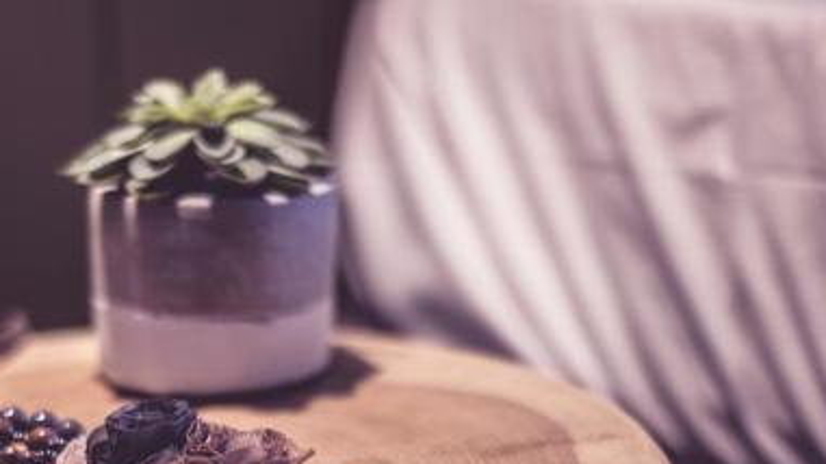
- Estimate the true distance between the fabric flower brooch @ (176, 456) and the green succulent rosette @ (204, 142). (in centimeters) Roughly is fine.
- Roughly 16 cm in a straight line.
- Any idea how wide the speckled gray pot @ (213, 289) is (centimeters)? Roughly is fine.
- Probably around 10 cm.
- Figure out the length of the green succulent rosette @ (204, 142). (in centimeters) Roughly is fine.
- It comes to about 10 cm.
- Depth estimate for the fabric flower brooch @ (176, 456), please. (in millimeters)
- Its depth is about 832 mm.
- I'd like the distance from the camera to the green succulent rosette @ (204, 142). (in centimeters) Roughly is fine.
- I'd say 92 cm.
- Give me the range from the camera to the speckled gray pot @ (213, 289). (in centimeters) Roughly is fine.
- It's about 92 cm away.
